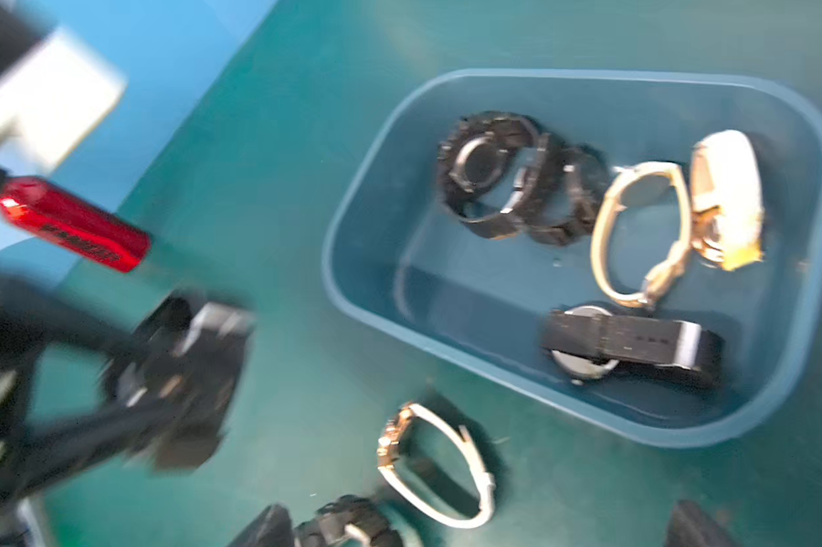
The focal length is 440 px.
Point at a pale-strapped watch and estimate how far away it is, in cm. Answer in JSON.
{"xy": [413, 412], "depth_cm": 26.1}
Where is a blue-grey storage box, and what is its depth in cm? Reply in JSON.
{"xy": [462, 294], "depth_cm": 29.5}
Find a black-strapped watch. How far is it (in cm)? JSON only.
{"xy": [580, 165], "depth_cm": 25.4}
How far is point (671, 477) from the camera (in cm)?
21.3
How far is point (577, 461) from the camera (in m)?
0.231
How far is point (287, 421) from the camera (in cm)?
31.3
